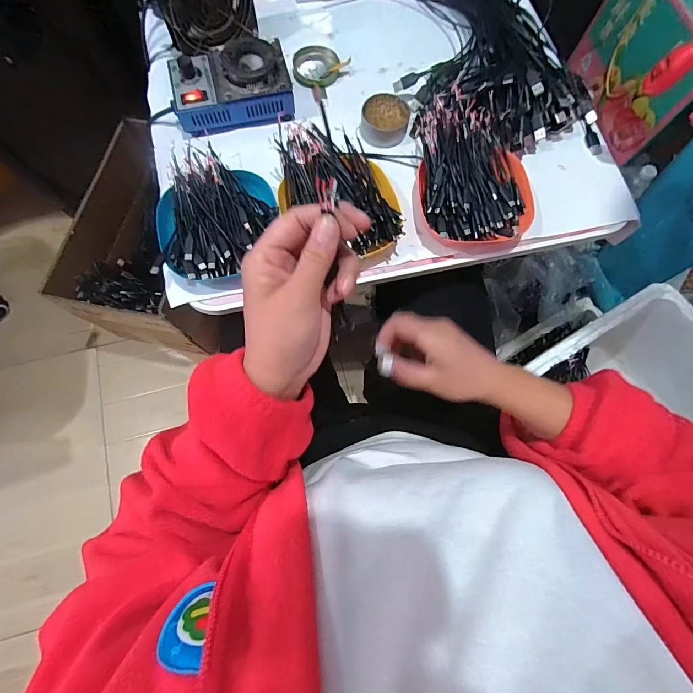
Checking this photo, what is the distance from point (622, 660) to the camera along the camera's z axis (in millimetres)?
169

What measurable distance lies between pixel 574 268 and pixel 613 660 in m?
0.763

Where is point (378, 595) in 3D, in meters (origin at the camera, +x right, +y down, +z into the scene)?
(0.018, 0.137, 0.205)

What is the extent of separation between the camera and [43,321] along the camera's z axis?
947 mm

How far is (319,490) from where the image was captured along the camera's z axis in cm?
28.2

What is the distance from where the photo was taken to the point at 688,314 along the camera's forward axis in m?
0.580

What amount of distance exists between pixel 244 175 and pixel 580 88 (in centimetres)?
47.2

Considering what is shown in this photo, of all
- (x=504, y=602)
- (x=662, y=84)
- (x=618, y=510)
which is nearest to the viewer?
(x=504, y=602)

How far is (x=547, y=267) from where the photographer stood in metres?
0.748

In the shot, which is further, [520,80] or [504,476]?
[520,80]

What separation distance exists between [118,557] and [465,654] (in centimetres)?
23.4

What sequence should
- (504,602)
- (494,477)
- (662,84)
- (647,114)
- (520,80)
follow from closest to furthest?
(504,602)
(494,477)
(662,84)
(520,80)
(647,114)

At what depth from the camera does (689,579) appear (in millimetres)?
181

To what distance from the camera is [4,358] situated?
2.994 ft

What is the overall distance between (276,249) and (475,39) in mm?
518

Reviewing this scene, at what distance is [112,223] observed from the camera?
796mm

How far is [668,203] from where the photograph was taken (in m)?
0.673

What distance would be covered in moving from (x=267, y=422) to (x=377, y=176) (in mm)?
339

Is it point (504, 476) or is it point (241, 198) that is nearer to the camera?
point (504, 476)

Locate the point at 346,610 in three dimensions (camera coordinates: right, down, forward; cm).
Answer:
(0.0, 14.0, 19.7)

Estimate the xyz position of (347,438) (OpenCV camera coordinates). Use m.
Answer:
(0.001, 0.129, 0.522)

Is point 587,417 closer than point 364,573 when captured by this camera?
No

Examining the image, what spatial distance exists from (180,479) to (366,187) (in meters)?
0.364
